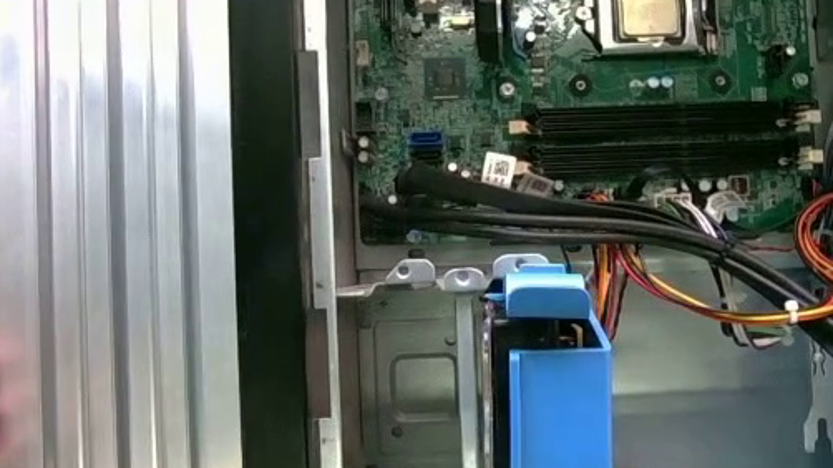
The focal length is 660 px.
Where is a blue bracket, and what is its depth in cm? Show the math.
Pixel: (558, 385)
Edges: (509, 374), (611, 370)
Size in the image = √((611 - 509)² + (374 - 370)²) = 102 px
Physical size ≈ 1.9 cm
Distance = focal length × physical size / size in the image = 660 × 1.9 / 102 = 12.3 cm
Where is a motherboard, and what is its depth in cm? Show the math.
Pixel: (579, 12)
Edges: (352, 36), (808, 36)
Size in the image = 808 - 352 = 456 px
Physical size ≈ 24.4 cm
Distance = focal length × physical size / size in the image = 660 × 24.4 / 456 = 35.3 cm
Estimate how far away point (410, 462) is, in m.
0.350
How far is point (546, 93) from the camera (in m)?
0.344
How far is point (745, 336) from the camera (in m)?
0.307
